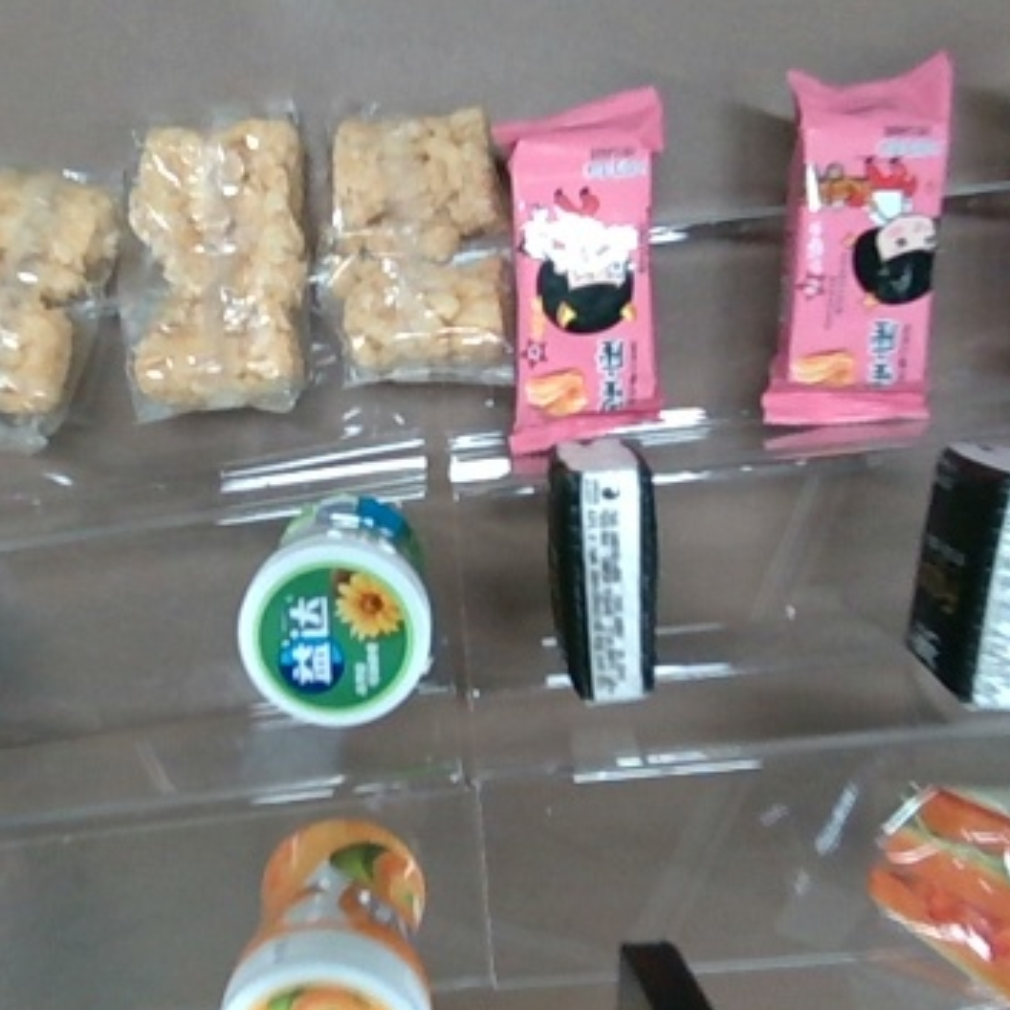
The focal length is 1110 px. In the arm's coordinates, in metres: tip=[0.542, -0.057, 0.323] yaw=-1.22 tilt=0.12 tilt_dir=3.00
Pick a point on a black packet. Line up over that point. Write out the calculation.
Black packet: pixel (603, 569)
Spot straight below the gripper: (374, 628)
Error right in the image ≈ 0.069 m
Error up in the image ≈ 0.010 m
Image right, in the arm's axes = (cos(yaw), sin(yaw)) = (cos(-1.22), sin(-1.22)) = (0.344, -0.939)
Image up, in the arm's axes = (-sin(yaw), cos(yaw)) = (0.939, 0.344)
Move = error right × image right + error up × image up = 0.069 × (0.344, -0.939) + 0.010 × (0.939, 0.344) = (0.033, -0.061) m
Goal = tip + move = (0.542, -0.057) + (0.033, -0.061) = (0.575, -0.118) m
Distance to move = √(0.033² + (-0.061)²) = 0.069 m
Lined up to begin with (within 0.02 m)? 0.069 ≥ 0.02, so no
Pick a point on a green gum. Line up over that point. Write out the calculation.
Green gum: pixel (337, 618)
Spot straight below the gripper: (374, 628)
Error right in the image ≈ -0.010 m
Error up in the image ≈ 0.004 m
Image right, in the arm's axes = (cos(yaw), sin(yaw)) = (cos(-1.22), sin(-1.22)) = (0.344, -0.939)
Image up, in the arm's axes = (-sin(yaw), cos(yaw)) = (0.939, 0.344)
Move = error right × image right + error up × image up = -0.010 × (0.344, -0.939) + 0.004 × (0.939, 0.344) = (0.000, 0.011) m
Goal = tip + move = (0.542, -0.057) + (0.000, 0.011) = (0.542, -0.046) m
Distance to move = √(0.000² + 0.011²) = 0.011 m
Lined up to begin with (within 0.02 m)? 0.011 < 0.02, so yes
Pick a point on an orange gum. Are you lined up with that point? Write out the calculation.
Orange gum: pixel (325, 1005)
Spot straight below the gripper: (374, 628)
Error right in the image ≈ -0.011 m
Error up in the image ≈ -0.079 m
Image right, in the arm's axes = (cos(yaw), sin(yaw)) = (cos(-1.22), sin(-1.22)) = (0.344, -0.939)
Image up, in the arm's axes = (-sin(yaw), cos(yaw)) = (0.939, 0.344)
Move = error right × image right + error up × image up = -0.011 × (0.344, -0.939) + (-0.079) × (0.939, 0.344) = (-0.078, -0.017) m
Goal = tip + move = (0.542, -0.057) + (-0.078, -0.017) = (0.464, -0.074) m
Distance to move = √((-0.078)² + (-0.017)²) = 0.080 m
Lined up (within 0.02 m)? 0.080 ≥ 0.02, so no
